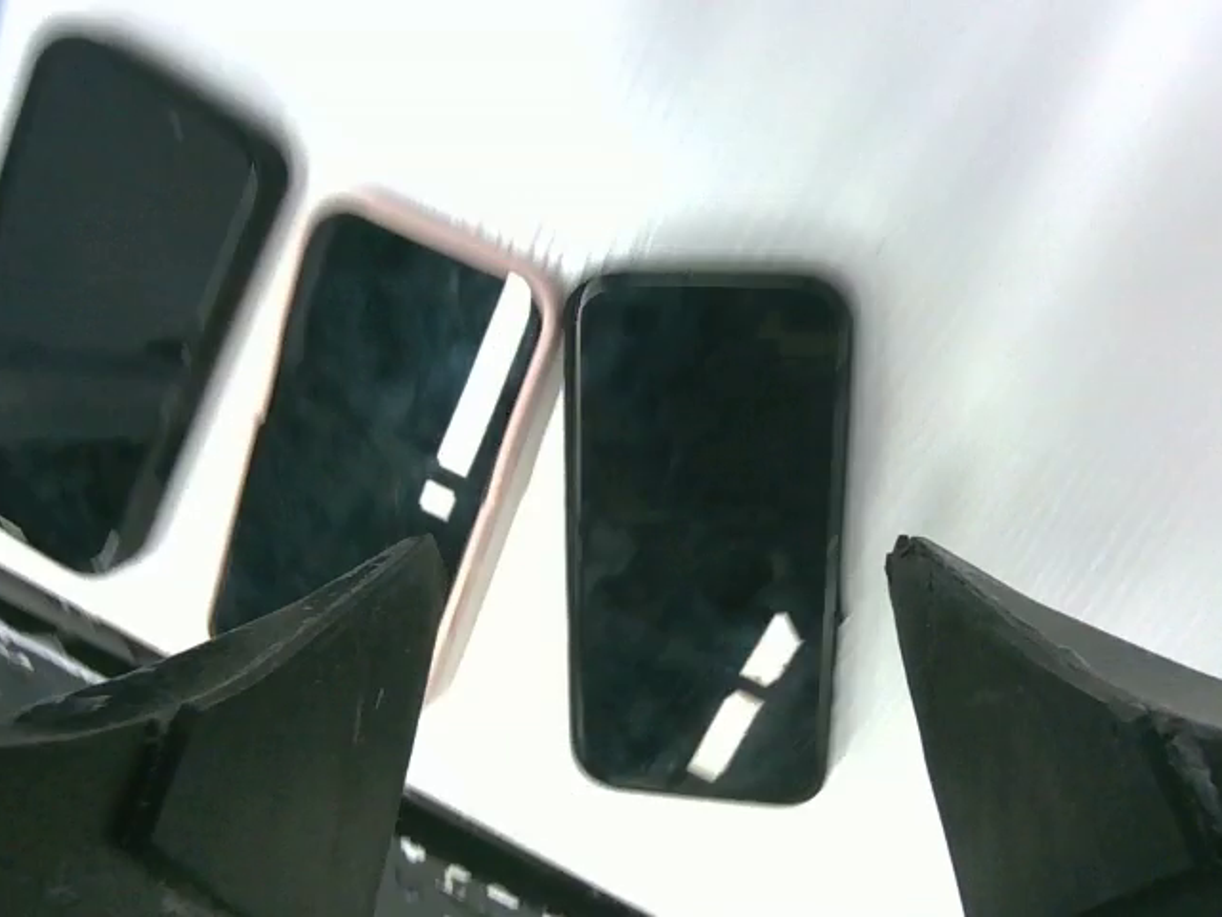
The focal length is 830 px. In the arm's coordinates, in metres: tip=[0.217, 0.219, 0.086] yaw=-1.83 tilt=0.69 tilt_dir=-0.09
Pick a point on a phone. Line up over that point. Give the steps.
Phone: pixel (709, 354)
Spot straight below the gripper: (707, 465)
Gap right in the picture ≈ 0.000 m
Gap up in the picture ≈ 0.030 m
Picture right, in the arm's axes = (cos(yaw), sin(yaw)) = (cos(-1.83), sin(-1.83)) = (-0.256, -0.967)
Picture up, in the arm's axes = (-sin(yaw), cos(yaw)) = (0.967, -0.256)
Move = gap right × picture right + gap up × picture up = 0.000 × (-0.256, -0.967) + 0.030 × (0.967, -0.256) = (0.029, -0.008) m
New position = tip + move = (0.217, 0.219) + (0.029, -0.008) = (0.246, 0.211) m
Distance to move = √(0.029² + (-0.008)²) = 0.030 m
Lined up before the move (within 0.02 m)? 0.030 ≥ 0.02, so no
